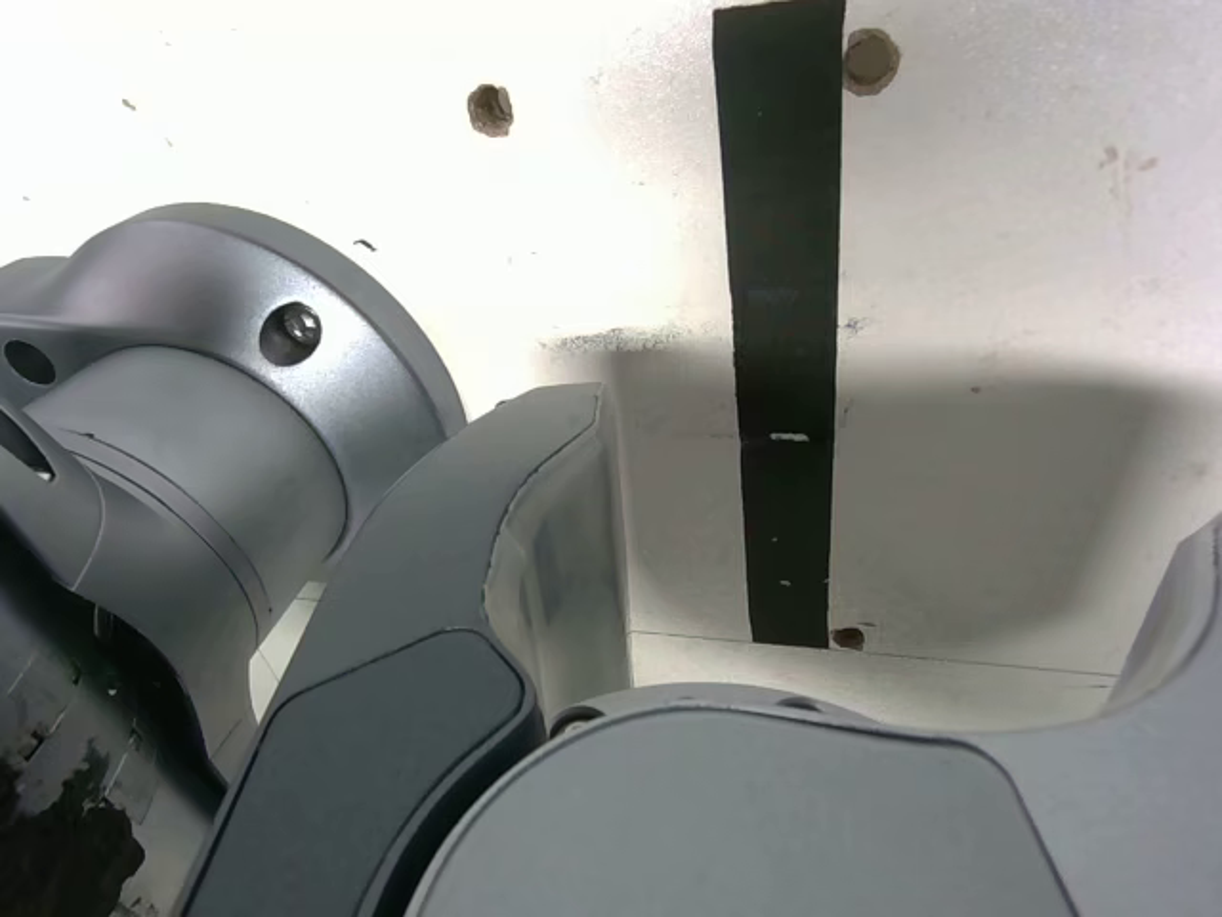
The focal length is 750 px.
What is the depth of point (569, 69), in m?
0.125
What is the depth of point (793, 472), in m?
0.166
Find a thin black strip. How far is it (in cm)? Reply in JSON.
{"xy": [774, 52], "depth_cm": 11.7}
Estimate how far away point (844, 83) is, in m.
0.117
